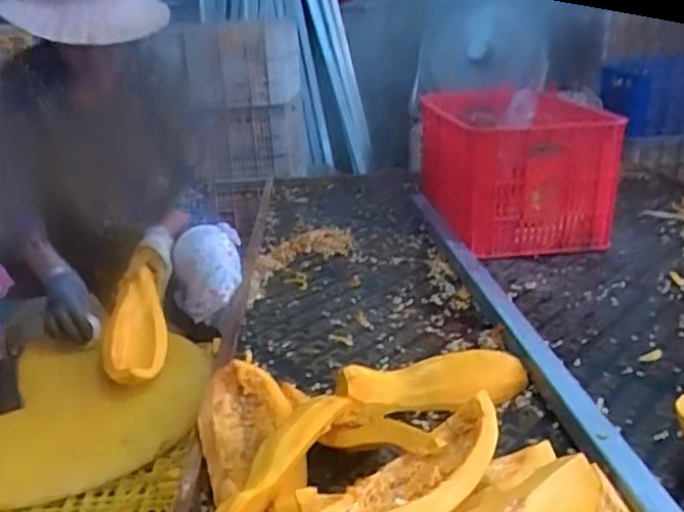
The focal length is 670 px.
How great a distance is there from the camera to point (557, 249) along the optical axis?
1.57 m

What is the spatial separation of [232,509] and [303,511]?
0.08 metres

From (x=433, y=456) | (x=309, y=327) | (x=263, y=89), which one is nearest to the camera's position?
(x=433, y=456)

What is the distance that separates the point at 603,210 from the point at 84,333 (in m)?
1.17

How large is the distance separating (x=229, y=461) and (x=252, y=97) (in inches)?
67.60

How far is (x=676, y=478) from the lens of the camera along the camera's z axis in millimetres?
847

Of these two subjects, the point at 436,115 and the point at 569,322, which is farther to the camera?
the point at 436,115

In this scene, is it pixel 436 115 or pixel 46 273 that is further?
pixel 436 115

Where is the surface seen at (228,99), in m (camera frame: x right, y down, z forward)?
(-0.376, -0.520, 2.227)

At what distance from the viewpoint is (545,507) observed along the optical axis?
69.7cm

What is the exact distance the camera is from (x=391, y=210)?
1.88 meters

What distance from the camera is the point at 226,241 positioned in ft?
4.30

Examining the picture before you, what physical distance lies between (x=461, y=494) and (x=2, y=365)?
0.86m

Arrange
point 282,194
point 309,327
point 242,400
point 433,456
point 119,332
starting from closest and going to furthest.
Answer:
point 433,456, point 242,400, point 119,332, point 309,327, point 282,194

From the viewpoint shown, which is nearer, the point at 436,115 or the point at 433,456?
the point at 433,456

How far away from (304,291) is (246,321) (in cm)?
18.3

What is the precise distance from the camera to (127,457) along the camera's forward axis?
36.67 inches

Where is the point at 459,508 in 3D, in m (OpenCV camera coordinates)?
(0.126, 0.271, 0.719)

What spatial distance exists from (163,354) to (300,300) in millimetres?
350

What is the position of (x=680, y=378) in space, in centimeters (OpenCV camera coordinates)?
(53.6, 19.4, 106.0)

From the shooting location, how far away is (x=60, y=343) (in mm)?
1247

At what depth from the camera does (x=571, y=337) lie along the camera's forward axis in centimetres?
119.4

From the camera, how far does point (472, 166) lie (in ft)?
5.13
